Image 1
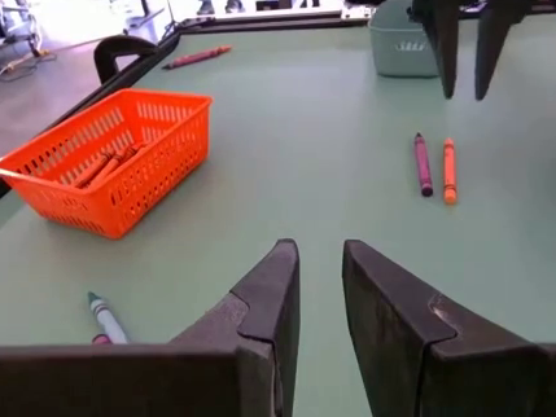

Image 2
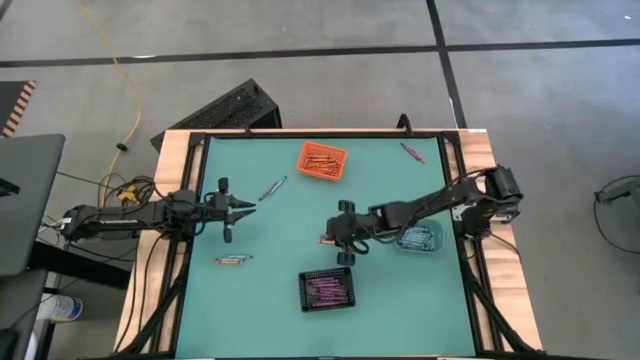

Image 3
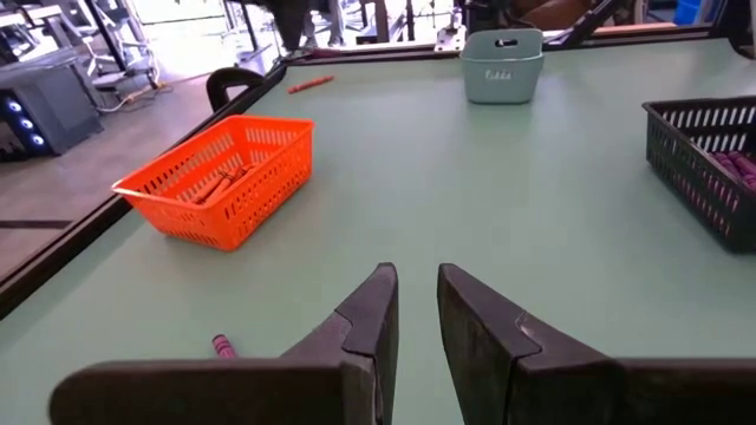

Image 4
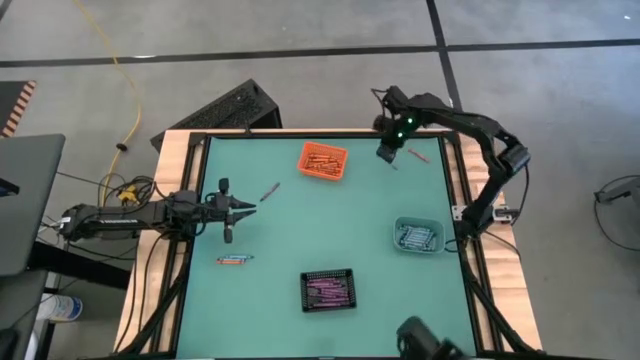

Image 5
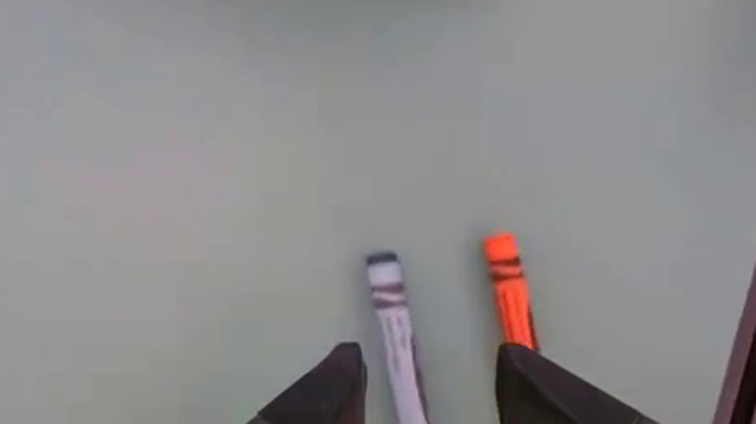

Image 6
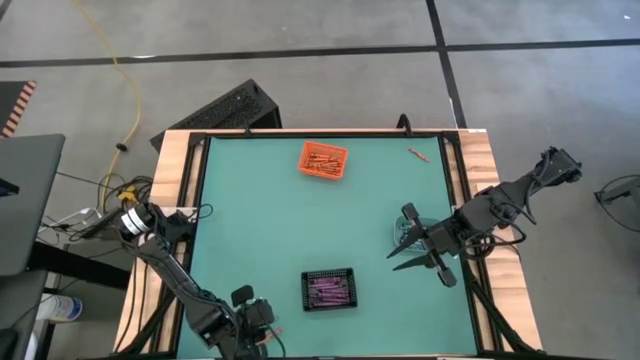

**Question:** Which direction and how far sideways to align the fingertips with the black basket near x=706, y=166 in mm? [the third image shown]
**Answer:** 228 mm right or so.

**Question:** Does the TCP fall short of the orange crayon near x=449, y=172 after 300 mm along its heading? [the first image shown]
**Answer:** No.

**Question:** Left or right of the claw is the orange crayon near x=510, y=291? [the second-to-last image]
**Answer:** Pretty sure it's right.

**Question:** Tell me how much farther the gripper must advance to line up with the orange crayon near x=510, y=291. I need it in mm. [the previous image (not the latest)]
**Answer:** Roughly 51 mm ahead of the tips.

